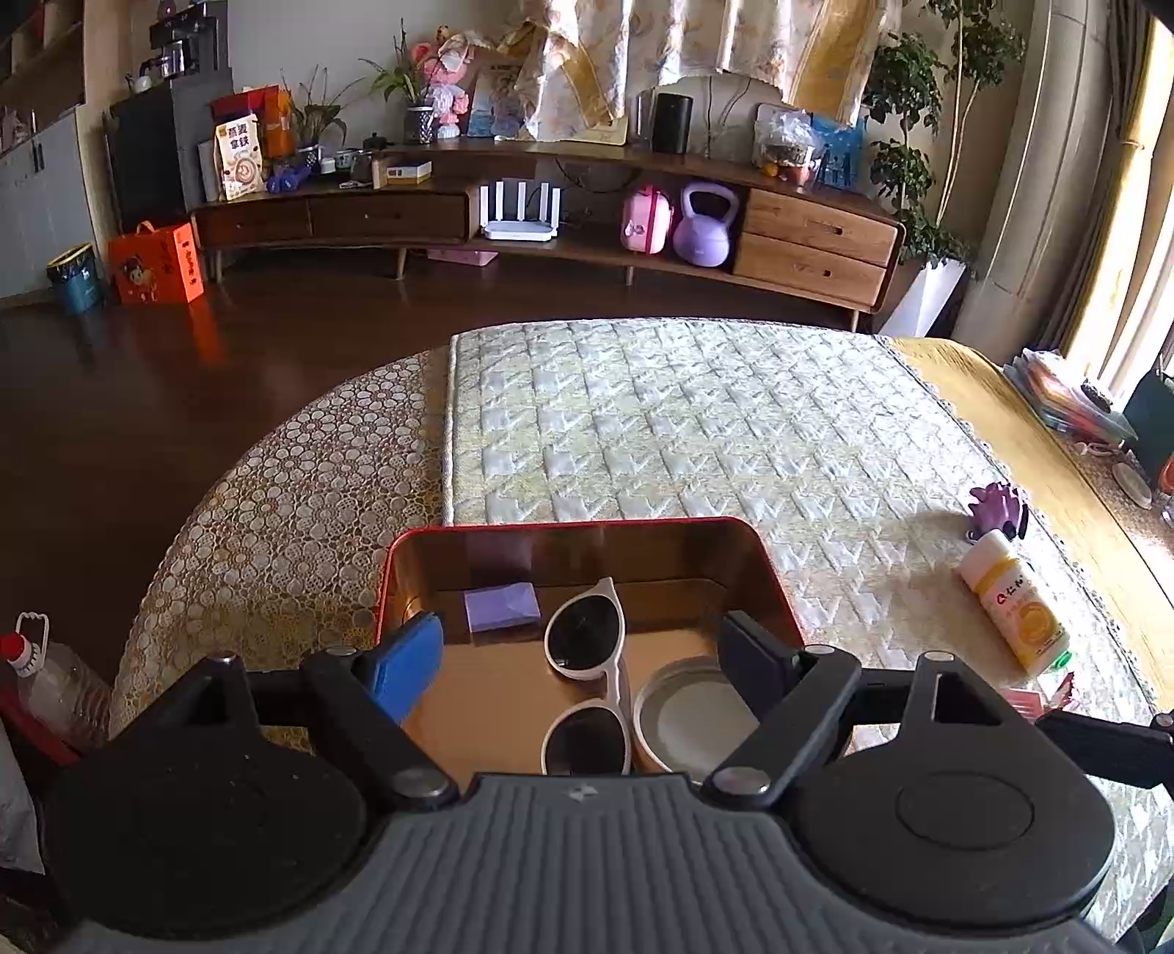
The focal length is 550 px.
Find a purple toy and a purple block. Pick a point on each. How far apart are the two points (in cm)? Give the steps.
Purple toy: pixel (999, 507), depth ≈ 34.0 cm
Purple block: pixel (503, 607), depth ≈ 27.2 cm
Gap across the image ≈ 37.0 cm
Depth gap = 34.0 − 27.2 = 6.8 cm
Straight-line distance = √(gap across the image² + depth gap²) = √(37.0² + 6.8²) = 37.6 cm
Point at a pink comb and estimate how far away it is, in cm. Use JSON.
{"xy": [1028, 701], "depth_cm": 24.6}
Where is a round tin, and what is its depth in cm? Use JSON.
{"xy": [694, 723], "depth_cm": 22.6}
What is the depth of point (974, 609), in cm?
31.2
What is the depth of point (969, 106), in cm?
110.3
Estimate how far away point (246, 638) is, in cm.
26.7
